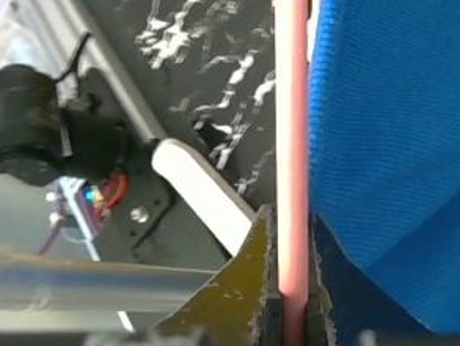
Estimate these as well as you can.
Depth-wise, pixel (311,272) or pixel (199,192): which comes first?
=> pixel (311,272)
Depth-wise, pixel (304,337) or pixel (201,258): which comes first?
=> pixel (304,337)
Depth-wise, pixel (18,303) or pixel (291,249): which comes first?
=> pixel (291,249)
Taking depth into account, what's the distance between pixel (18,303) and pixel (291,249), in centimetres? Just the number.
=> 20.0
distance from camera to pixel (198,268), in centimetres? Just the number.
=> 52.4
